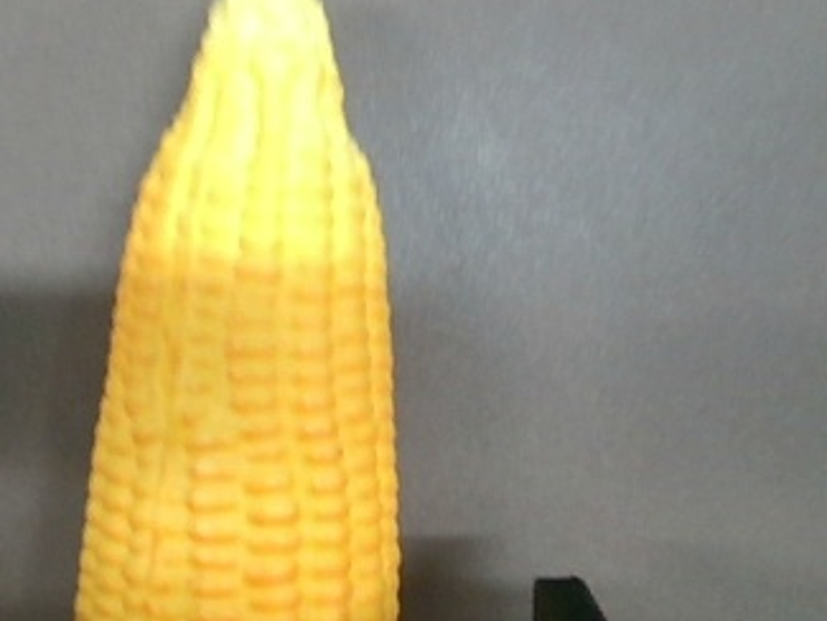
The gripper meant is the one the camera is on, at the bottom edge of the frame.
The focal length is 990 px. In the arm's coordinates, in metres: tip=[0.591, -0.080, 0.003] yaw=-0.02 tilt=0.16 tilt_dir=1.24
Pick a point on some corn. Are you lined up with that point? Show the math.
Corn: pixel (235, 614)
Spot straight below the gripper: (246, 596)
Offset right in the image ~ -0.001 m
Offset up in the image ~ 0.008 m
Image right, in the arm's axes = (cos(yaw), sin(yaw)) = (cos(-0.02), sin(-0.02)) = (1.000, -0.020)
Image up, in the arm's axes = (-sin(yaw), cos(yaw)) = (0.020, 1.000)
Move = offset right * image right + offset up * image up = -0.001 * (1.000, -0.020) + 0.008 * (0.020, 1.000) = (-0.001, 0.008) m
Goal = tip + move = (0.591, -0.080) + (-0.001, 0.008) = (0.590, -0.072) m
Length of the move = sqrt((-0.001)**2 + 0.008**2) = 0.008 m
Lined up (within 0.02 m)? 0.008 < 0.02, so yes
